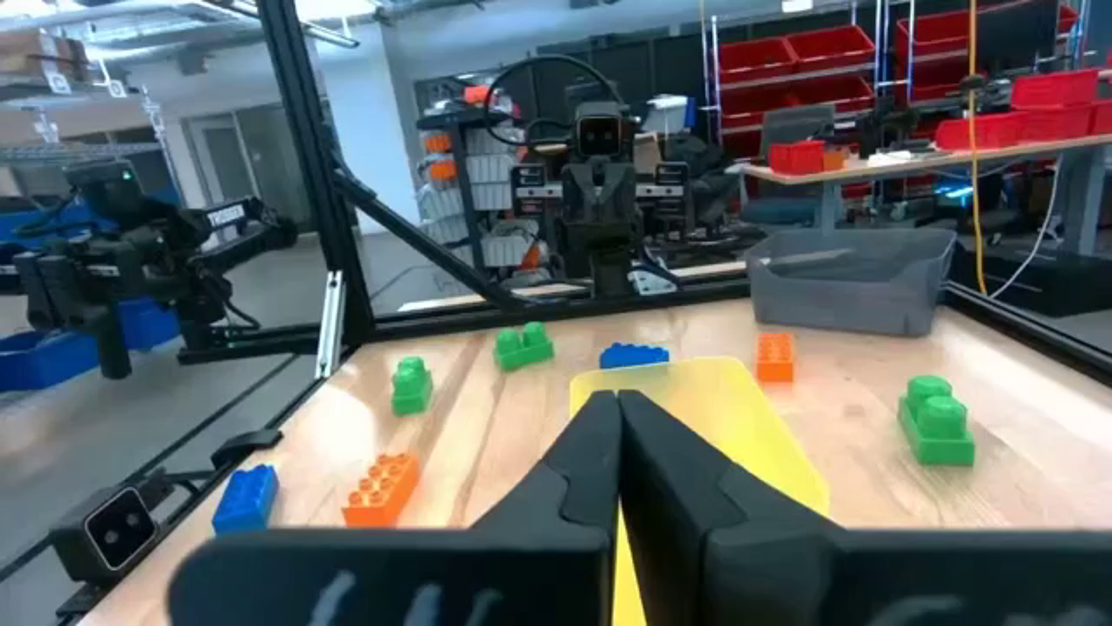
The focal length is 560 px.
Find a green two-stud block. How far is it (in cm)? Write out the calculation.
Location: (932, 414)
Endpoints: (923, 376), (945, 463)
Size in pixels = sqrt((945 - 923)^2 + (463 - 376)^2) = 90 px
True size: about 6.3 cm
Depth = focal length * true size / size in pixels = 560 * 6.3 / 90 = 39.2 cm
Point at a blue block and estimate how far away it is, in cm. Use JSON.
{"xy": [252, 486], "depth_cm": 42.6}
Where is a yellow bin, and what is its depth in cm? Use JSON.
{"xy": [704, 390], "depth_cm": 41.9}
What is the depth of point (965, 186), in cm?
304.8
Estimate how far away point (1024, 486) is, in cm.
33.7
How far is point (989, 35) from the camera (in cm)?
311.4
